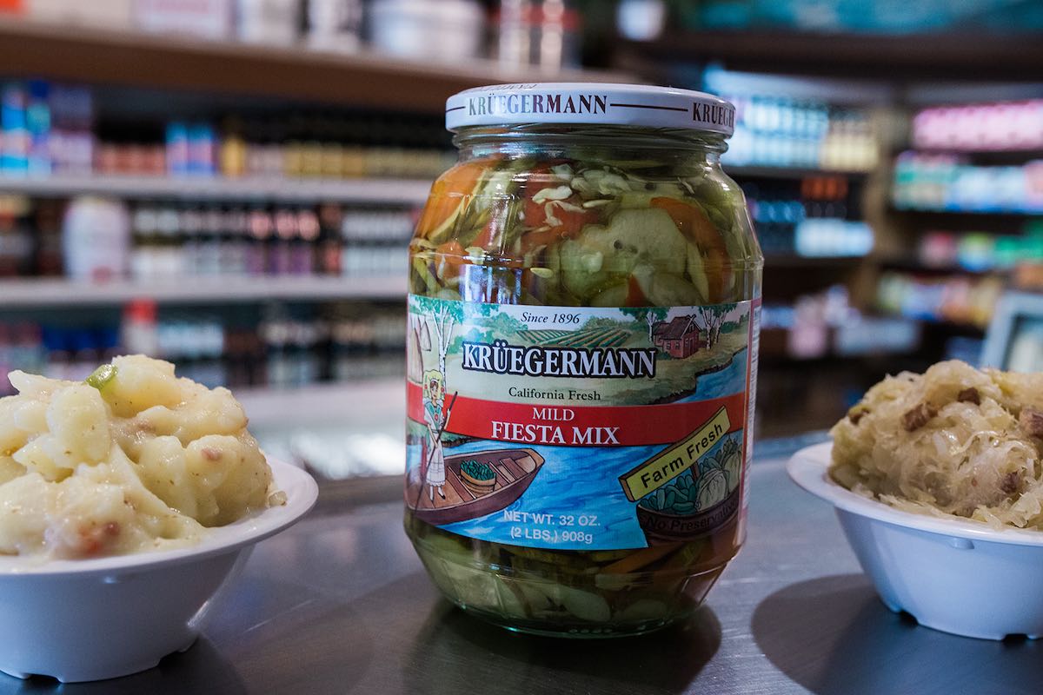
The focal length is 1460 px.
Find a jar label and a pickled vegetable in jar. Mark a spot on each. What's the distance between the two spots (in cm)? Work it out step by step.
Jar label: at (578, 420), depth ≈ 42.5 cm
Pickled vegetable in jar: at (580, 359), depth ≈ 42.2 cm
Difference in the image plane ≈ 1.8 cm
Depth difference = 42.5 − 42.2 = 0.3 cm
Distance = √(difference in the image plane² + depth difference²) = √(1.8² + 0.3²) = 1.8 cm
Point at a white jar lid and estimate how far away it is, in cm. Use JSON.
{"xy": [589, 105], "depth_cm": 42.5}
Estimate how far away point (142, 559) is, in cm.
38.6
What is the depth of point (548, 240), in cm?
42.8
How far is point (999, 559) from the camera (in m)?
0.446
